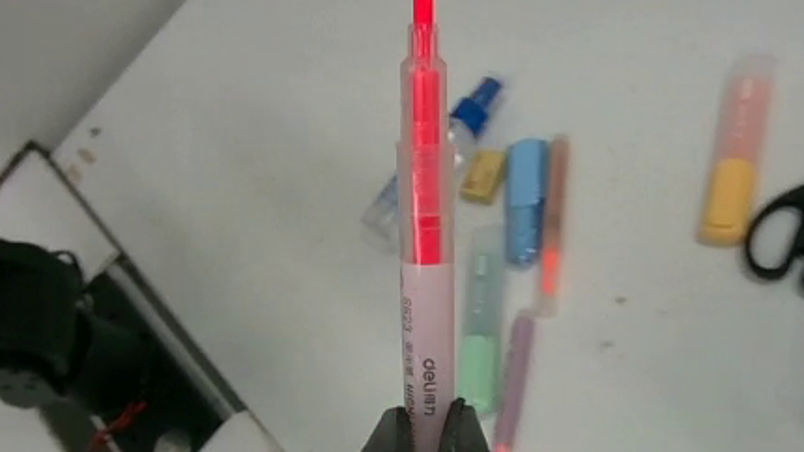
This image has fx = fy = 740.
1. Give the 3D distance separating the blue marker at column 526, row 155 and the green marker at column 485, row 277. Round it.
roughly 3 in
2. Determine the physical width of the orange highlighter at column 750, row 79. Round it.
roughly 1 in
